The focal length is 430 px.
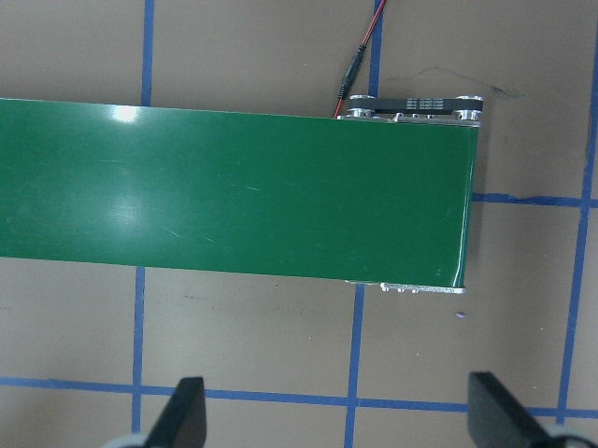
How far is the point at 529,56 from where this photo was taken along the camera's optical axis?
45.5 cm

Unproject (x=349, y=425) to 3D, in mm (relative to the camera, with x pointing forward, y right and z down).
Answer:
(492, 54, 230)

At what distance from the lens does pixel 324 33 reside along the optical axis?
1.487 ft

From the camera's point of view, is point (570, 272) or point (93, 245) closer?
point (93, 245)

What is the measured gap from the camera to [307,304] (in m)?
0.480

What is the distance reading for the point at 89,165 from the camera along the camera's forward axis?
1.312 ft

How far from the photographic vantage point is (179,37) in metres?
0.455

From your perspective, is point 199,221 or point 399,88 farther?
point 399,88

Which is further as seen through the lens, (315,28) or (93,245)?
(315,28)

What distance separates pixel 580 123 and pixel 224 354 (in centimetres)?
46.2

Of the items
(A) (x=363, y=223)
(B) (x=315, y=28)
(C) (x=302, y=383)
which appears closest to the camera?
(A) (x=363, y=223)

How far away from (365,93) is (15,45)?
37.6cm

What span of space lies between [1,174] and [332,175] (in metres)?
0.308

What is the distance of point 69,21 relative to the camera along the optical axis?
454 mm

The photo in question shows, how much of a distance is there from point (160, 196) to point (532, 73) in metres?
0.402

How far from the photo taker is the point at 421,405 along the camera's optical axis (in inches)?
19.26

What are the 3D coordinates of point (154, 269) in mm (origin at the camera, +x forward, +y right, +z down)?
(477, -164, 51)

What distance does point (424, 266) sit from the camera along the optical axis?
405 mm

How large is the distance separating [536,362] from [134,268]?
0.462 metres

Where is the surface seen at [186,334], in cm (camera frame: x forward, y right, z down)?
(48.3, -13.0, 12.4)

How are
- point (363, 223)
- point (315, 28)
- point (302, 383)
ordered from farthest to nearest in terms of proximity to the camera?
point (302, 383)
point (315, 28)
point (363, 223)

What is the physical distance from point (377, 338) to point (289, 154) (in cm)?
23.1

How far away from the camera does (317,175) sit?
0.399 metres
